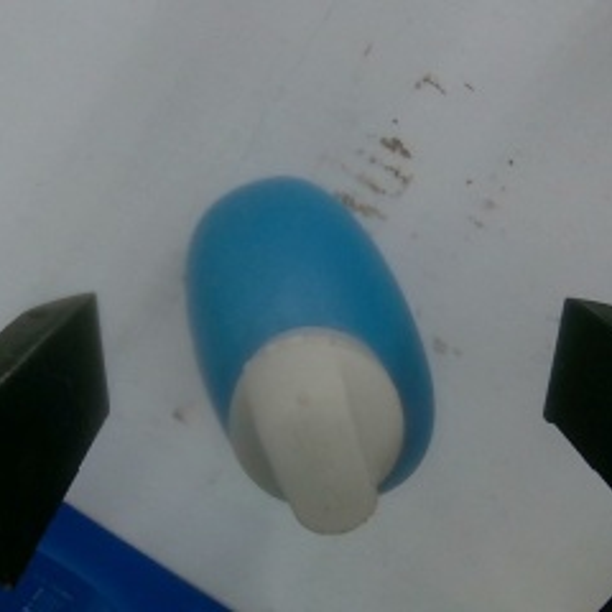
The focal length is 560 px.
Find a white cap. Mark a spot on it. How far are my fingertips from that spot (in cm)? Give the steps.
Where the fingertips would meet: pixel (317, 343), depth ≈ 11.4 cm
White cap: pixel (317, 422), depth ≈ 9.4 cm
Forward = object depth - fingertip depth = 9.4 - 11.4 = -2.0 cm
Right of the fingertips ≈ -0.2 cm
Down from the fingertips ≈ 1.2 cm
Straight-line distance = √(forward² + right² + down²) = √((-2.0)² + (-0.2)² + 1.2²) = 2.3 cm
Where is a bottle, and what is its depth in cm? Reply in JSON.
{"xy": [309, 348], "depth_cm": 10.3}
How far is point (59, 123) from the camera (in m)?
0.283
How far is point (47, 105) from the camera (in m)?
0.282
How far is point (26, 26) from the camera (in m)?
0.275
